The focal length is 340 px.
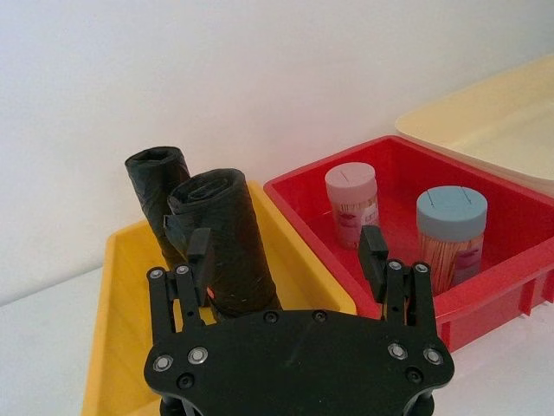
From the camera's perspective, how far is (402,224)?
0.38m

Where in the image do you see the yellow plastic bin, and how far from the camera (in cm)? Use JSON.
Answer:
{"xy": [116, 337], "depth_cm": 26.6}

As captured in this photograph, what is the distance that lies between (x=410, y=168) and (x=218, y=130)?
0.24 meters

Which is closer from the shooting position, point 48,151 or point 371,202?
point 371,202

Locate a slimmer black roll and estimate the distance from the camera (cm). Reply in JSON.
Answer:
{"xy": [153, 197], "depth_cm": 28.1}

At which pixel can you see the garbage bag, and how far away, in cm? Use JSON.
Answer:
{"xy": [227, 260], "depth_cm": 21.1}

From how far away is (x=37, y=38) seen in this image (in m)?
0.34

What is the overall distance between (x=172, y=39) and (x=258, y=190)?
19.3 cm

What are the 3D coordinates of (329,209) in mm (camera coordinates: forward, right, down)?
(429, 65, -3)

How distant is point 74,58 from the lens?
355 millimetres

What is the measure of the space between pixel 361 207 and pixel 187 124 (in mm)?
237

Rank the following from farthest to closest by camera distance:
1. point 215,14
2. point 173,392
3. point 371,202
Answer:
point 215,14
point 371,202
point 173,392

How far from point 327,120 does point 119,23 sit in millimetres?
280

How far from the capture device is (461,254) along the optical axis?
0.853 ft

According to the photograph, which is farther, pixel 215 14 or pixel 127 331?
pixel 215 14

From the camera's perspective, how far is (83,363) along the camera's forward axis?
1.067 feet

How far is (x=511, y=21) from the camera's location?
0.53 metres

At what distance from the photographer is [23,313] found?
0.41 meters

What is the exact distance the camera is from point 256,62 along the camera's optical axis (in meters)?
0.42

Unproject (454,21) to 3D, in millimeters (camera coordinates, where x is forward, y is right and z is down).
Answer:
(495, 259, -279)
